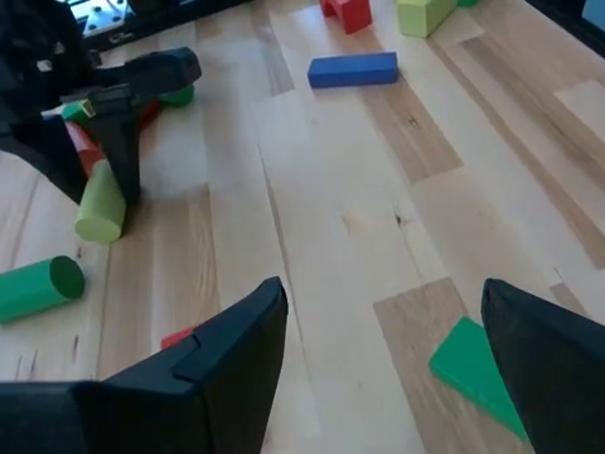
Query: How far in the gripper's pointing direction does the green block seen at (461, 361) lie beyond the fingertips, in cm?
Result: 5.9 cm
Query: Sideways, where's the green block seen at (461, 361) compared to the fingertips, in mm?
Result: Right 42 mm
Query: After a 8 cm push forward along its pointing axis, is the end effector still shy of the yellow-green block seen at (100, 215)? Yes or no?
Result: Yes
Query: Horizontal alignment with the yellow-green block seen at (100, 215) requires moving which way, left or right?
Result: Left
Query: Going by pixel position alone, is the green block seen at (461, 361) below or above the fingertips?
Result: Below
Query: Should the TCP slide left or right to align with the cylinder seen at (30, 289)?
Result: Left
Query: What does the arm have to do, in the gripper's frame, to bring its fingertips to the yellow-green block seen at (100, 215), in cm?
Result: Left 18.3 cm, down 3.1 cm and forward 17.3 cm
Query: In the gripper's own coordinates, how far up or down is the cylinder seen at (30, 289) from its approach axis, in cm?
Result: Down 6.4 cm
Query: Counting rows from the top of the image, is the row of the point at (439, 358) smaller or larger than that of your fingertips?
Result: Larger
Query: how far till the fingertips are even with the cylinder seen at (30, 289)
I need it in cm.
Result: 12.5 cm
